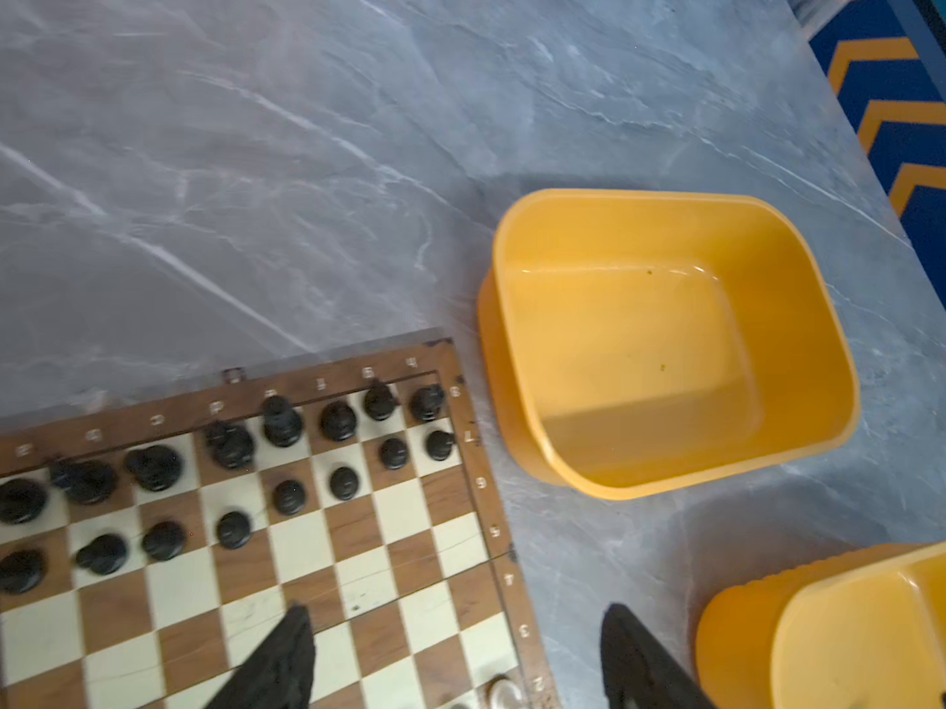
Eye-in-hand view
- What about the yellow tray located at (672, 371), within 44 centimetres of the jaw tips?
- yes
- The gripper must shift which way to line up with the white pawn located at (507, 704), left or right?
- right
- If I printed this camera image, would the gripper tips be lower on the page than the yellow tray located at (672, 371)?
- yes
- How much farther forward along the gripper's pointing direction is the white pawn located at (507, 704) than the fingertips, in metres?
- 0.066 metres
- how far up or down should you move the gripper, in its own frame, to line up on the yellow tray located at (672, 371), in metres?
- down by 0.051 metres
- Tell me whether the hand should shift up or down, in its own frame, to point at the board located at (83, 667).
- down
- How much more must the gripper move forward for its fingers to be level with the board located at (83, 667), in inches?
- 2.0 inches
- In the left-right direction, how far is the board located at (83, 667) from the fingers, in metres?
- left by 0.153 metres
